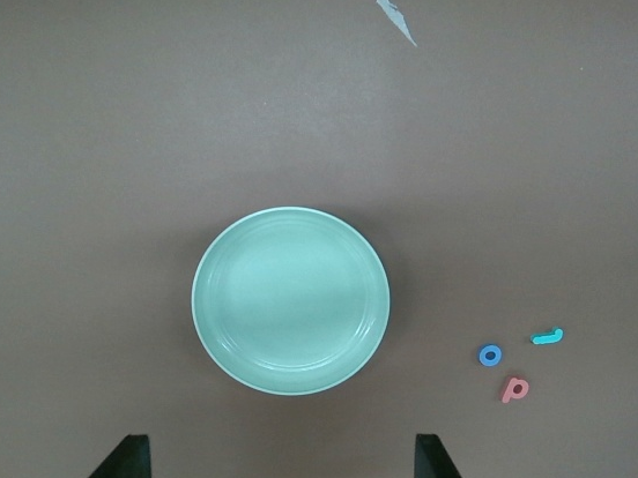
what is distance of the green plate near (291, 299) to the camera
Give it in centimetres. Tell me briefly.
Answer: Maybe 46.9 cm.
What vertical correction in the tool frame aligns the tool tip with the green plate? Give it in centimetres. Tell me briefly.
Answer: Looks like 1.0 cm up.
